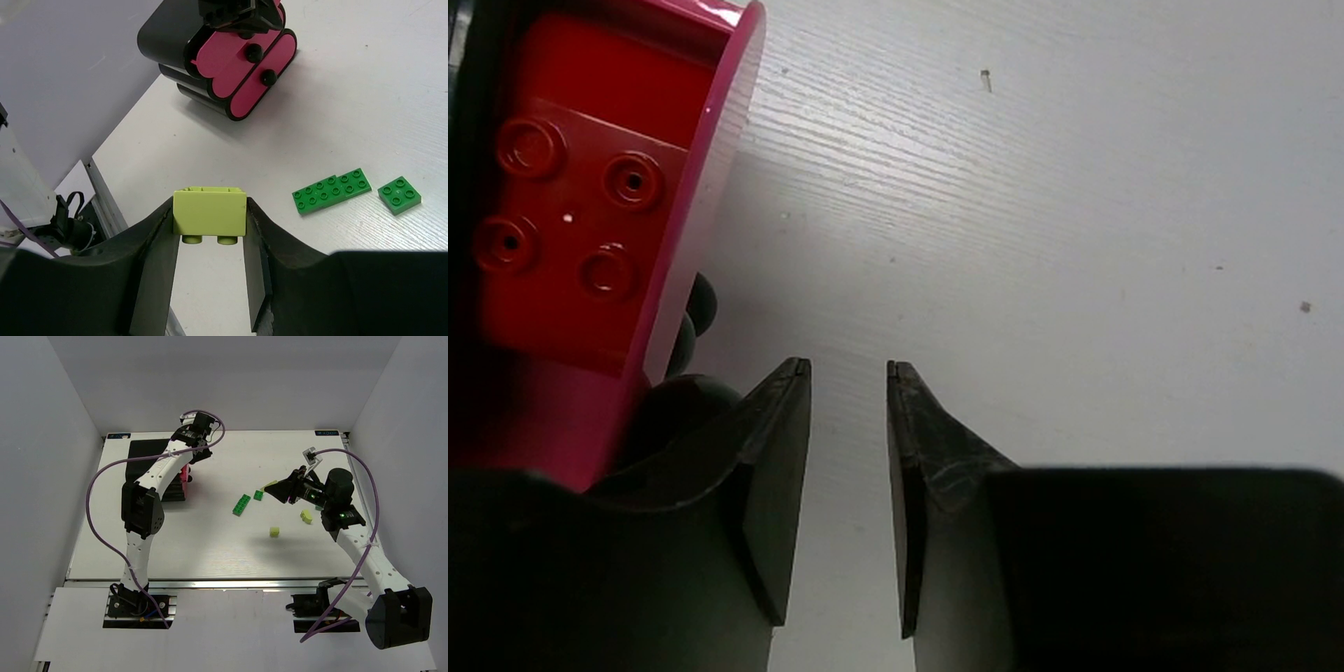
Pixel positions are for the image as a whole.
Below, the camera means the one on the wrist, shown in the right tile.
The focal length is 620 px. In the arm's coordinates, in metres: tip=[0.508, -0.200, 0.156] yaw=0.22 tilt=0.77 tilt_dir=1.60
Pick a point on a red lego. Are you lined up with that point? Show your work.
Red lego: pixel (567, 205)
Spot straight below the gripper: (807, 301)
Gap right in the image ≈ -0.050 m
Gap up in the image ≈ 0.039 m
Image right, in the arm's axes = (cos(yaw), sin(yaw)) = (cos(0.22), sin(0.22)) = (0.976, 0.218)
Image up, in the arm's axes = (-sin(yaw), cos(yaw)) = (-0.218, 0.976)
Move = gap right · image right + gap up · image up = -0.050 · (0.976, 0.218) + 0.039 · (-0.218, 0.976) = (-0.057, 0.027) m
New position = tip + move = (0.508, -0.200) + (-0.057, 0.027) = (0.451, -0.173) m
Length of the move = √((-0.057)² + 0.027²) = 0.063 m
Lined up (within 0.02 m)? 0.063 ≥ 0.02, so no
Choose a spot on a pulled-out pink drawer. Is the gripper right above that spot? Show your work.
Pulled-out pink drawer: pixel (717, 127)
Spot straight below the gripper: (807, 301)
Gap right in the image ≈ -0.026 m
Gap up in the image ≈ 0.052 m
Image right, in the arm's axes = (cos(yaw), sin(yaw)) = (cos(0.22), sin(0.22)) = (0.976, 0.218)
Image up, in the arm's axes = (-sin(yaw), cos(yaw)) = (-0.218, 0.976)
Move = gap right · image right + gap up · image up = -0.026 · (0.976, 0.218) + 0.052 · (-0.218, 0.976) = (-0.037, 0.045) m
New position = tip + move = (0.508, -0.200) + (-0.037, 0.045) = (0.471, -0.155) m
Length of the move = √((-0.037)² + 0.045²) = 0.058 m
Lined up (within 0.02 m)? 0.058 ≥ 0.02, so no
